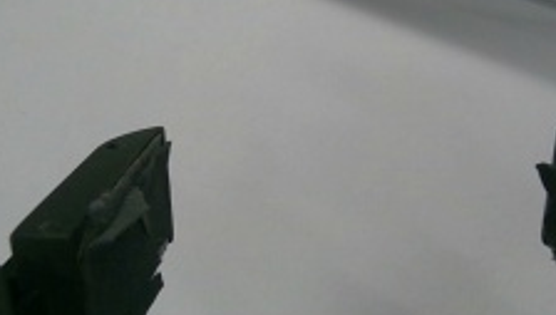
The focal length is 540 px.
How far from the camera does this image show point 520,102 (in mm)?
189

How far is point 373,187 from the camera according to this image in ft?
0.59

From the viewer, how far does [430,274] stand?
0.526 feet

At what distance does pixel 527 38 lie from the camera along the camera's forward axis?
20.6cm

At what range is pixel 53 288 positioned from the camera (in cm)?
6.9

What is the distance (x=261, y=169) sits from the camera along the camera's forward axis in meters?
0.19

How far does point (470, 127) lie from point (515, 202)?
0.104 feet

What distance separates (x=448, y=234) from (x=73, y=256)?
0.413 feet

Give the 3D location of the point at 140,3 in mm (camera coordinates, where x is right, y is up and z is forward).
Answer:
(-65, 73, 255)

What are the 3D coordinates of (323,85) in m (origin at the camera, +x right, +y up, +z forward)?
(0.018, 0.028, 0.208)

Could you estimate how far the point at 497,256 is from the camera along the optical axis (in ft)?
0.52

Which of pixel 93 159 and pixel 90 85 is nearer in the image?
pixel 93 159

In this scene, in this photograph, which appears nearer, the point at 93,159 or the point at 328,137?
the point at 93,159

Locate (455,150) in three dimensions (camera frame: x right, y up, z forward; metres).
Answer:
(0.061, 0.003, 0.183)

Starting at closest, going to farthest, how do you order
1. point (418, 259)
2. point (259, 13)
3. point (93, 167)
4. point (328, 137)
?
point (93, 167), point (418, 259), point (328, 137), point (259, 13)

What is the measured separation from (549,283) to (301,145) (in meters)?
0.09

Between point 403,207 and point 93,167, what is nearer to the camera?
point 93,167

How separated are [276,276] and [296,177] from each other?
0.04 metres

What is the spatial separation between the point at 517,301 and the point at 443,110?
0.07 metres

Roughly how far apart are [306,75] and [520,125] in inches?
3.23

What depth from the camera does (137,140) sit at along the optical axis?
9.4 centimetres

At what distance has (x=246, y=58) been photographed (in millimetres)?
224

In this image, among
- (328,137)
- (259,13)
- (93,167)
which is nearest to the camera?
(93,167)
